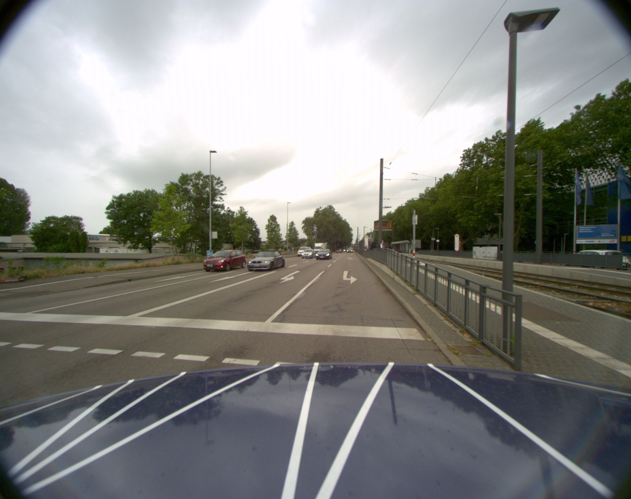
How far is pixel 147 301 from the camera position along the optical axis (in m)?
7.36

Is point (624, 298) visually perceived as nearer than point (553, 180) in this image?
Yes

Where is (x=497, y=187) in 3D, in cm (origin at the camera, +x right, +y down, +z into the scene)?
(2901, -1042, 3563)

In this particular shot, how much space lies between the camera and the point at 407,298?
22.1 ft

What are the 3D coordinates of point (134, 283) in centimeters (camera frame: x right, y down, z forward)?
(-934, 158, 1134)

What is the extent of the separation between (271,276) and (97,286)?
7.85 m

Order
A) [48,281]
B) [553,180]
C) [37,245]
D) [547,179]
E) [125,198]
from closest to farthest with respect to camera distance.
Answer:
[48,281]
[553,180]
[547,179]
[125,198]
[37,245]

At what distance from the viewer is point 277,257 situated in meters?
16.1

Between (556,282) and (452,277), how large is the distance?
7.00m

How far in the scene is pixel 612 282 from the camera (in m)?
9.77

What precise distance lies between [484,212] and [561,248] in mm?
27154

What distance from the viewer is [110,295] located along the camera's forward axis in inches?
331

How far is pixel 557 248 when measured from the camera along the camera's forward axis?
55982mm

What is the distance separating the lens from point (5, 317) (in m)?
5.76

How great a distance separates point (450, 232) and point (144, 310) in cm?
6522

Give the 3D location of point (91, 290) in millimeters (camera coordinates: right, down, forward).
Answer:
(-9637, 1657, 9481)

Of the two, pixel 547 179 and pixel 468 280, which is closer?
pixel 468 280

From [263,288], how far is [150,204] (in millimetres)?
40999

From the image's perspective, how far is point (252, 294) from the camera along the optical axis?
26.9 ft

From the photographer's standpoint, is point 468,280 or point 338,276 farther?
point 338,276

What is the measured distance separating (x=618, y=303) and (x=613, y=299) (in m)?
0.82

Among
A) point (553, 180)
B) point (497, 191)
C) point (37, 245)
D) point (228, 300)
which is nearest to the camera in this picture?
point (228, 300)

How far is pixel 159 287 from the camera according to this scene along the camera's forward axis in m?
10.2
